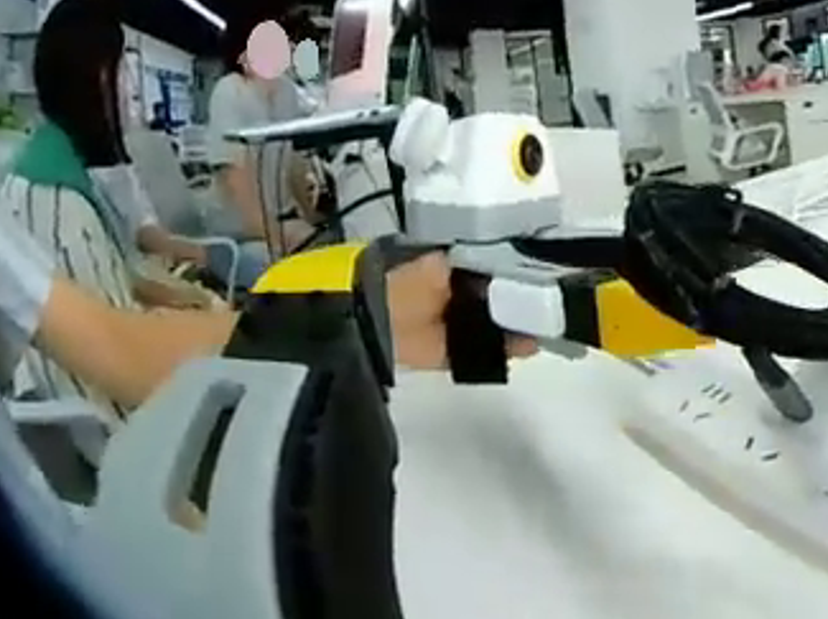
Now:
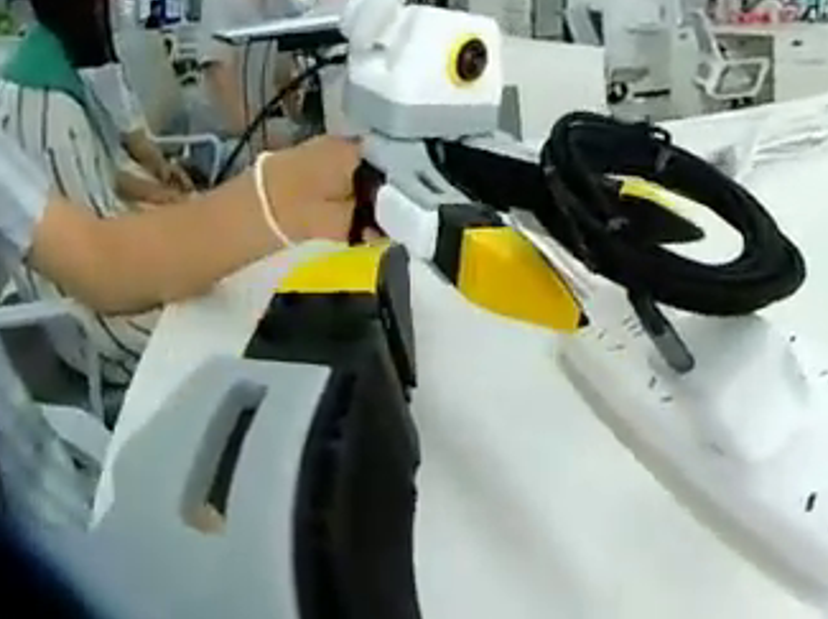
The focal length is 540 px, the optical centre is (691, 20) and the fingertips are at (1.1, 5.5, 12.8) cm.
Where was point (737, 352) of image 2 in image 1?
out of view
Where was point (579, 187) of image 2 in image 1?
[677, 250]
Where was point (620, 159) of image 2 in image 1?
[699, 222]
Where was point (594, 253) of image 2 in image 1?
[703, 314]
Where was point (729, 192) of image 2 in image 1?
[808, 243]
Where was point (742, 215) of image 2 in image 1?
[826, 264]
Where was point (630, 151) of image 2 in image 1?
[706, 215]
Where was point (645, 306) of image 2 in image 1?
[761, 360]
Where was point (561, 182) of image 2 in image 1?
[659, 247]
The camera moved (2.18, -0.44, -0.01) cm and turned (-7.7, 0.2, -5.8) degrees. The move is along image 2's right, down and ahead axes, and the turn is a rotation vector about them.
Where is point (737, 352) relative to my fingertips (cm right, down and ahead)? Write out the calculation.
Match in image 1: out of view, so can't triangulate
Estimated depth ≈ 13.8 cm
Right of the camera ≈ 1.4 cm
Down from the camera ≈ 9.8 cm
From the fingertips = (right, down, depth) - fingertips = (1.4, 9.8, 13.8) - (1.1, 5.5, 12.8) = (0.3, 4.3, 1.0) cm
Is that point where the fingertips would close? no
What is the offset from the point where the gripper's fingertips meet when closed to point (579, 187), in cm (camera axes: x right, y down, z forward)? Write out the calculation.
Match in image 1: (677, 250)
Lens distortion: small
Corrected for the turn = (677, 250) rotated by (7.7, -0.2, 5.8) degrees = (657, 166)
Disparity in x = 657 - 579 = 78 px
Pixels from centre = 657 - 691 = -34 px
Depth = (focal length × move right - pixels from centre × move ahead) / disparity = (540 × 2.18 - (-34) × (-0.01)) / 78 = (1177.2 - 0.34) / 78 = 1176.86 / 78 = 15.1 cm
Right of the camera ≈ -3.3 cm
Down from the camera ≈ 4.9 cm
From the fingertips = (right, down, depth) - fingertips = (-3.3, 4.9, 15.1) - (1.1, 5.5, 12.8) = (-4.4, -0.6, 2.3) cm
Is that point where the fingertips would close? no
